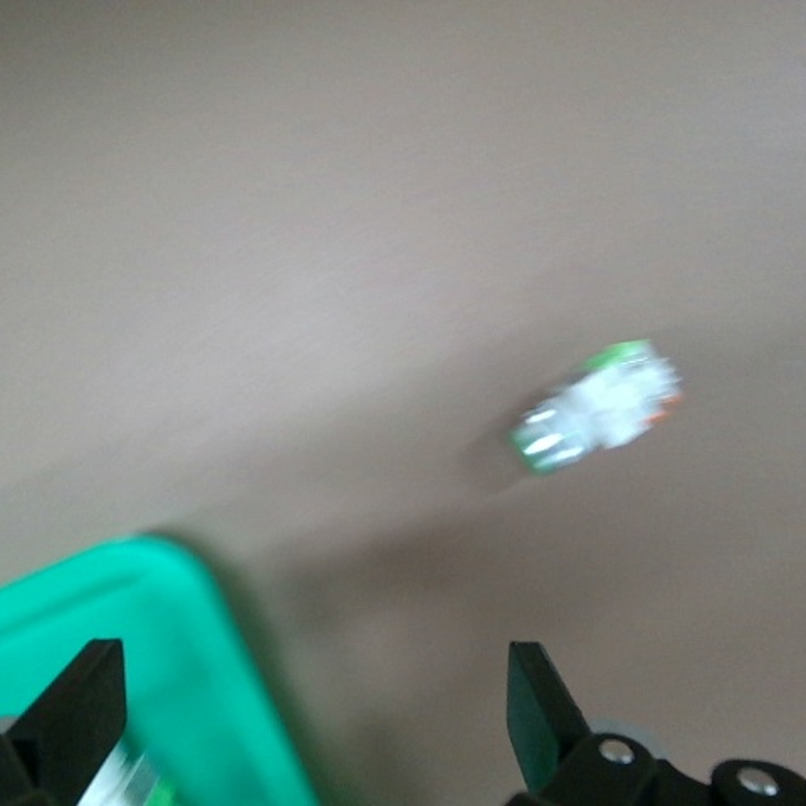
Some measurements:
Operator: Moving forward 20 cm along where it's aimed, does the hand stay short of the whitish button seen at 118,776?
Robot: No
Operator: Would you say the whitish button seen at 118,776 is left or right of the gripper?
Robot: left
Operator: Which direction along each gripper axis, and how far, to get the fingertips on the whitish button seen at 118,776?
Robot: 9.7 cm to the left / 11.0 cm down / 11.2 cm forward
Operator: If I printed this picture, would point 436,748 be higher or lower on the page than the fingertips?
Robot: Lower
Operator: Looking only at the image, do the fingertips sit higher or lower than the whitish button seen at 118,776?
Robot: Higher
